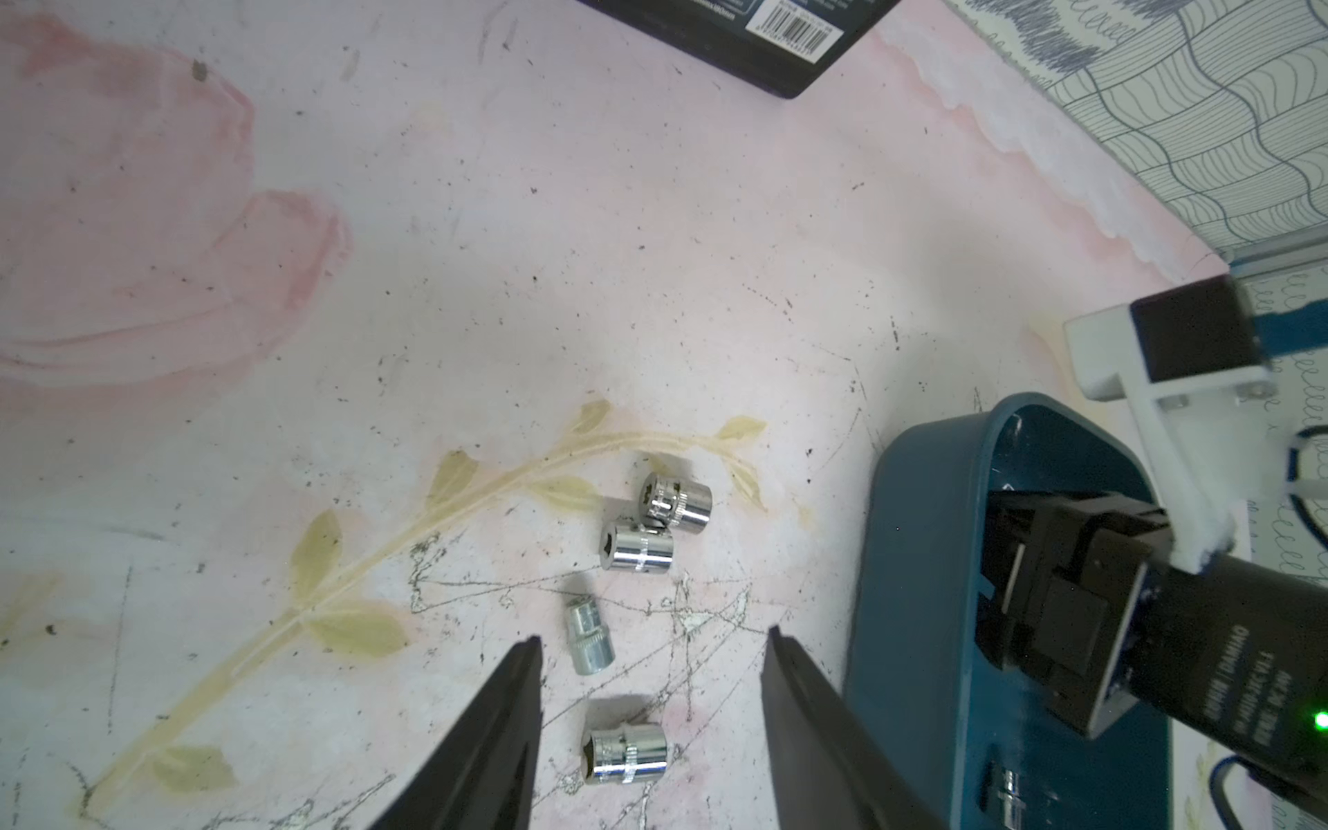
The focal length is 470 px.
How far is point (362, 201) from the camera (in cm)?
16.8
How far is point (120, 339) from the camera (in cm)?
13.7
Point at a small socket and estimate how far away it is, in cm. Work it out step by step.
Position in the image: (638, 548)
Opposite edges: (602, 543), (673, 550)
Apparent size = sqrt((673 - 602)^2 + (550 - 543)^2) = 71 px
Actual size: about 2.8 cm
Distance = focal length * actual size / apparent size = 470 * 2.8 / 71 = 18.5 cm
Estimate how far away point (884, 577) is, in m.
0.226
